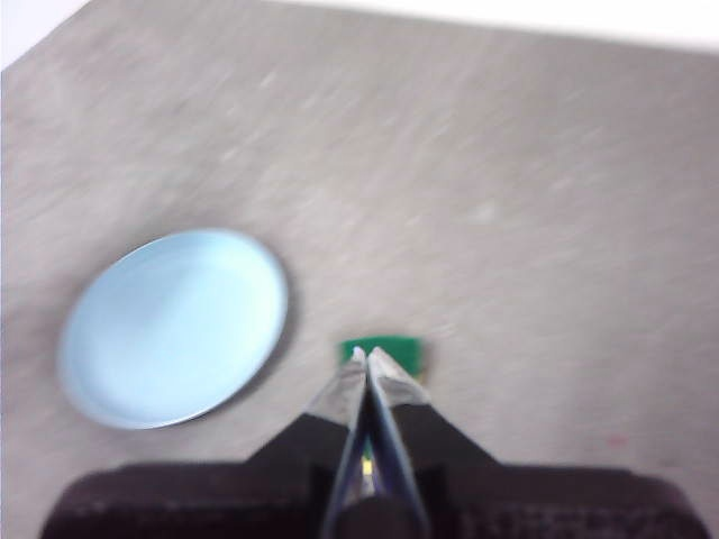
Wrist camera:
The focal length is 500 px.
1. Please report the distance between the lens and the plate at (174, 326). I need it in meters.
It's about 0.478 meters away.
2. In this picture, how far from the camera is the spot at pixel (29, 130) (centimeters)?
Depth: 68.6 centimeters.
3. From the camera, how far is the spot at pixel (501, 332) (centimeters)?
Depth: 44.6 centimeters.
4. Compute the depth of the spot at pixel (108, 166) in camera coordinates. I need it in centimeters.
That's 62.7 centimeters.
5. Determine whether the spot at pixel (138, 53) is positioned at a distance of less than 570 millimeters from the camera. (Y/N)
N
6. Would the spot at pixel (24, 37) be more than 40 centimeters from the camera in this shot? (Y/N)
Y
